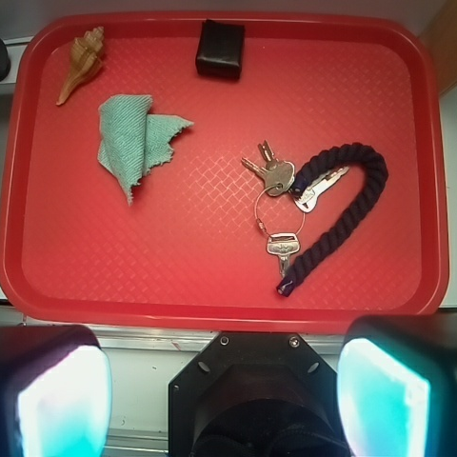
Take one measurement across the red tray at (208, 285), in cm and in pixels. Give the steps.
Actual size ≈ 41.6 cm
Edges: (5, 164), (443, 178)
Size in pixels = sqrt((443 - 5)^2 + (178 - 164)^2) = 438 px
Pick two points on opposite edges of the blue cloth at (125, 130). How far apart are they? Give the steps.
Actual size ≈ 7.6 cm
Edges: (100, 107), (162, 164)
Size in pixels = sqrt((162 - 100)^2 + (164 - 107)^2) = 84 px
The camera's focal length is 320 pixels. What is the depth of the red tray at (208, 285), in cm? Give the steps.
Distance from the camera = focal length * actual size / size in pixels = 320 * 41.6 / 438 = 30.4 cm
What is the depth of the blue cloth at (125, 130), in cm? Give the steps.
Distance from the camera = focal length * actual size / size in pixels = 320 * 7.6 / 84 = 29.0 cm
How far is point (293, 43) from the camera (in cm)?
30.9
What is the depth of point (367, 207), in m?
0.29
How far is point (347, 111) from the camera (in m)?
0.30
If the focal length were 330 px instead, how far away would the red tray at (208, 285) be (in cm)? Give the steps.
Distance from the camera = focal length * actual size / size in pixels = 330 * 41.6 / 438 = 31.3 cm
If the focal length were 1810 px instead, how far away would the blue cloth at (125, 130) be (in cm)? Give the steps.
Distance from the camera = focal length * actual size / size in pixels = 1810 * 7.6 / 84 = 163.8 cm
